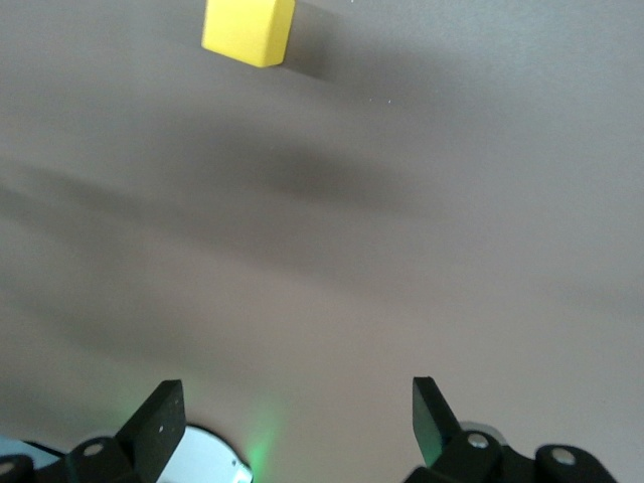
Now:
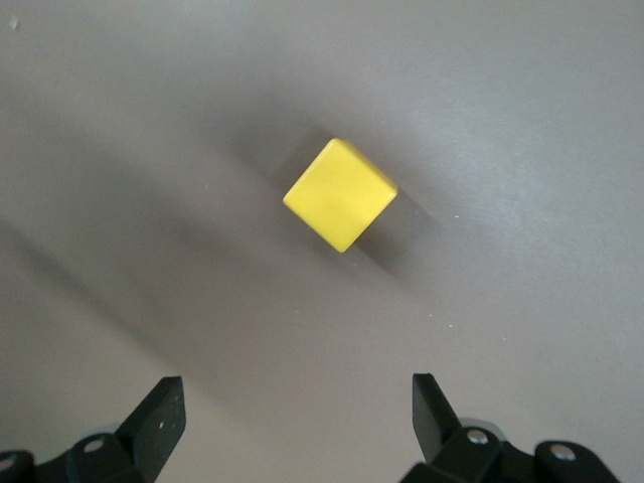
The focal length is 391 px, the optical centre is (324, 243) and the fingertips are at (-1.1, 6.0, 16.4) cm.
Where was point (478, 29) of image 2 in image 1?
out of view
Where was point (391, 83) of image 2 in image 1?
out of view
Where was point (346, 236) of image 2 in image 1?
[260, 52]
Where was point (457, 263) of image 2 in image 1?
[372, 44]
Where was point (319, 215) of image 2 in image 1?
[233, 44]
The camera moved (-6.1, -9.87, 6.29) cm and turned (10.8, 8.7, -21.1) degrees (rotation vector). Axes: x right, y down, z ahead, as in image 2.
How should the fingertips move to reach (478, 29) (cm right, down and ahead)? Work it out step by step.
Same point in image 1: out of view, so can't triangulate
Estimated depth ≈ 24.4 cm
Right of the camera ≈ 9.7 cm
Down from the camera ≈ -13.5 cm
Offset = (right, down, depth) - fingertips = (9.7, -13.5, 24.4) - (-1.1, 6.0, 16.4) = (10.8, -19.5, 8.0) cm
Would the fingertips close on that exact spot? no
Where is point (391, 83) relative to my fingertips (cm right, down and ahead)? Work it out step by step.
Same point in image 1: out of view, so can't triangulate
Estimated depth ≈ 25.9 cm
Right of the camera = (x - centre x) * depth / focal length = (391 - 324) * 25.9 / 391 = 4.4 cm
Down from the camera = (y - centre y) * depth / focal length = (83 - 243) * 25.9 / 391 = -10.6 cm
Offset = (right, down, depth) - fingertips = (4.4, -10.6, 25.9) - (-1.1, 6.0, 16.4) = (5.5, -16.6, 9.5) cm
Would the fingertips close on that exact spot? no
